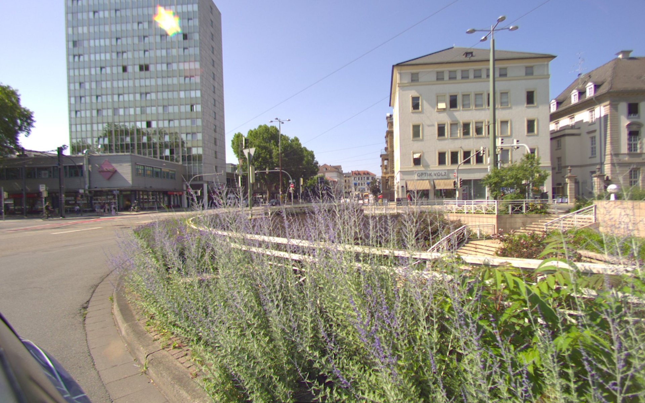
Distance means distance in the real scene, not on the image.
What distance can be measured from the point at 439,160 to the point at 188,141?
4796 centimetres

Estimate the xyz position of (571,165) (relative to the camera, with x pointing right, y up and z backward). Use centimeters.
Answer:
(3702, 496, -4878)

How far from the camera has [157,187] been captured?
57.7 metres

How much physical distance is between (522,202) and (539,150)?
92.7ft

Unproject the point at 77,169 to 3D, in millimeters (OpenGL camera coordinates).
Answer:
(-32749, 4088, -45765)

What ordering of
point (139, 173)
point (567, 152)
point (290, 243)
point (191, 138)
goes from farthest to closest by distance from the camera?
point (191, 138), point (139, 173), point (567, 152), point (290, 243)

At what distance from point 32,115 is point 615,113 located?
273 feet

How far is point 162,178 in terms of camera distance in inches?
2355

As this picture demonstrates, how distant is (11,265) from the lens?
333 inches

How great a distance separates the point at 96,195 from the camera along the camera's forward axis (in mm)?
58834

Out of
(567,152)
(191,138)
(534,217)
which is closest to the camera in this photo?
(534,217)

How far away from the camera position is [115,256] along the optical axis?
967cm

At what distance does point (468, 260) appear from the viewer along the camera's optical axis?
731 inches

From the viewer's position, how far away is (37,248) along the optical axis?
11.5 m

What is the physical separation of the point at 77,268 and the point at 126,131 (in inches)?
2747

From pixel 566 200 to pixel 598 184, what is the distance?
7600 millimetres

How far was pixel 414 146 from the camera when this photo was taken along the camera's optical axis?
45.1 m

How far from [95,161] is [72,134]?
25.1m

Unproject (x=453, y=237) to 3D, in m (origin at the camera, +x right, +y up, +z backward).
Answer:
(8.33, -2.22, -20.54)

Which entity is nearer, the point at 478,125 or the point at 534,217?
the point at 534,217

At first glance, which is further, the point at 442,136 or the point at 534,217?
the point at 442,136

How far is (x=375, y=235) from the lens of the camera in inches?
945

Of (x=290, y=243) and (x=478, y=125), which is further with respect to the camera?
(x=478, y=125)
